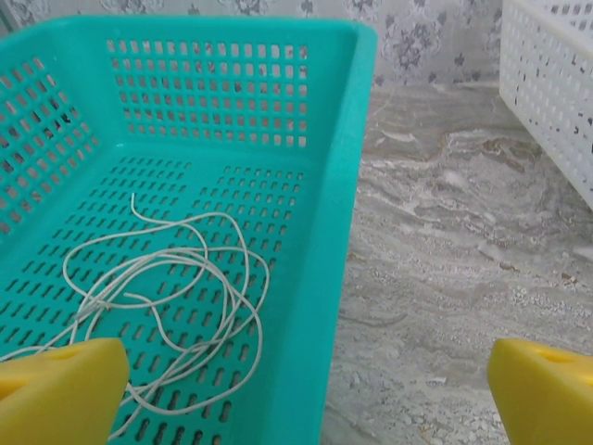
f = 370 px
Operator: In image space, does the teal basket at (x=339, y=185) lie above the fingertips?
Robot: yes
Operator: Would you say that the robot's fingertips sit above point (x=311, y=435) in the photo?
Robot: yes
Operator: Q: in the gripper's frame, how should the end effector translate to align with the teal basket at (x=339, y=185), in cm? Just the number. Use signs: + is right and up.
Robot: [+1, +2]
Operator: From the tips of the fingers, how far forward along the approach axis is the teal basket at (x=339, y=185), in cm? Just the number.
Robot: 7
